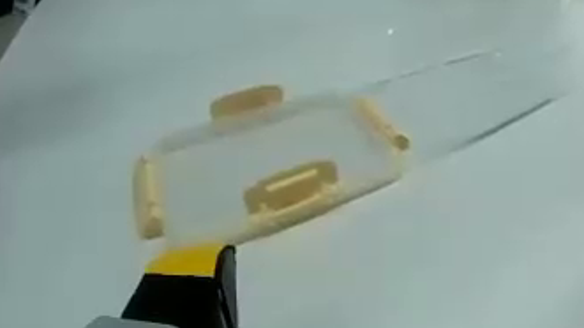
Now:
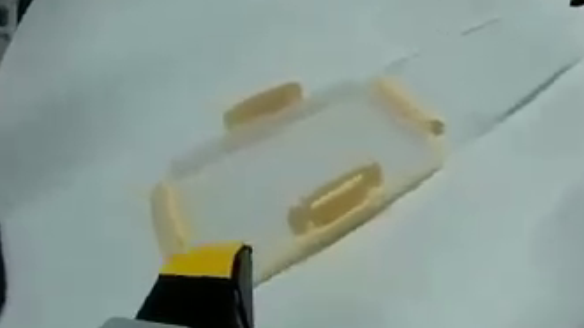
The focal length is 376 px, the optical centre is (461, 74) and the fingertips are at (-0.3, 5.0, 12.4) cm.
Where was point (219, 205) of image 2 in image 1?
[190, 179]
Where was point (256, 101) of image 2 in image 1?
[241, 96]
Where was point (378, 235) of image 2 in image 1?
[327, 227]
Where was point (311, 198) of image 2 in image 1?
[266, 182]
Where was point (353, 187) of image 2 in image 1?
[307, 179]
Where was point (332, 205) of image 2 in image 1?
[286, 192]
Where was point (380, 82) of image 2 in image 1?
[360, 99]
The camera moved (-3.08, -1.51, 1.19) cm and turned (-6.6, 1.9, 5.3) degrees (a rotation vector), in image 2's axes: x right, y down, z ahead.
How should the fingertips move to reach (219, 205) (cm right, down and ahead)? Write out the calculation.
Same point in image 1: (190, 179)
Lens distortion: too large to triangulate
Estimated depth ~ 18.4 cm
Right of the camera ~ -14.7 cm
Down from the camera ~ 8.0 cm
From the fingertips = (right, down, depth) - fingertips = (-14.7, 8.0, 18.4) - (-0.3, 5.0, 12.4) = (-14.4, 3.0, 6.0) cm
Is that point where the fingertips would close? no
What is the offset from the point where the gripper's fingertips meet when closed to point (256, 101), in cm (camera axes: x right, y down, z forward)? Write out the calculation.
Same point in image 1: (241, 96)
Lens distortion: too large to triangulate
Estimated depth ~ 22.3 cm
Right of the camera ~ -13.6 cm
Down from the camera ~ 1.8 cm
From the fingertips = (right, down, depth) - fingertips = (-13.6, 1.8, 22.3) - (-0.3, 5.0, 12.4) = (-13.3, -3.2, 9.9) cm
Is that point where the fingertips would close? no
